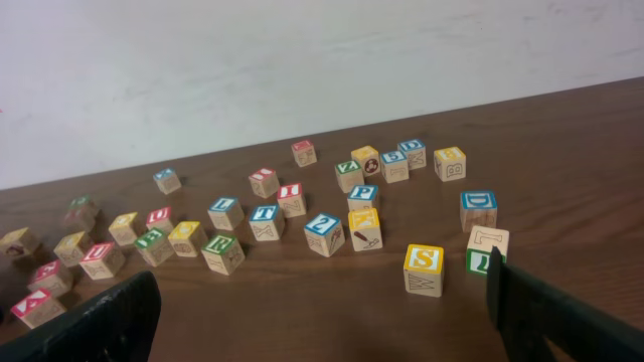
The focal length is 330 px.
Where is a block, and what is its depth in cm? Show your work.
Position in the image: (424, 270)
Edges: (421, 294), (427, 246)
Apparent span = √((427 − 421)² + (294 − 246)²) = 48 px
True span ≈ 4.1 cm
Depth = focal length × true span ÷ apparent span = 330 × 4.1 ÷ 48 = 28.2 cm
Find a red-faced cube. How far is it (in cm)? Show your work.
Position in the image: (292, 201)
Edges: (288, 185), (294, 216)
Apparent span = √((294 − 288)² + (216 − 185)²) = 32 px
True span ≈ 4.1 cm
Depth = focal length × true span ÷ apparent span = 330 × 4.1 ÷ 32 = 42.3 cm
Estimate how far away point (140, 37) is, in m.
0.56
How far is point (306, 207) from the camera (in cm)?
43.0
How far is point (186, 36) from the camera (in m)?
0.55
